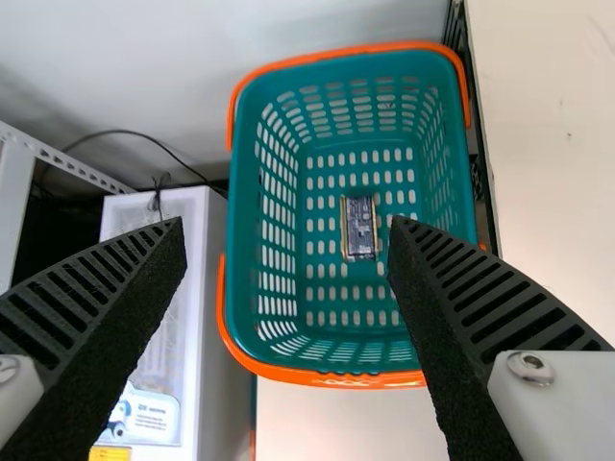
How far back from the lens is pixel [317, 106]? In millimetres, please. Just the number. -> 558
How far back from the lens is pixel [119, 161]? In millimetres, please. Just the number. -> 1040
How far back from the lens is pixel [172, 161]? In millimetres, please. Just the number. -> 1041
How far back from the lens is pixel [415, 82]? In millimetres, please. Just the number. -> 488
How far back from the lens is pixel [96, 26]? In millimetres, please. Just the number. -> 558
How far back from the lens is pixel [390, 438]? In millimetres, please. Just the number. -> 474
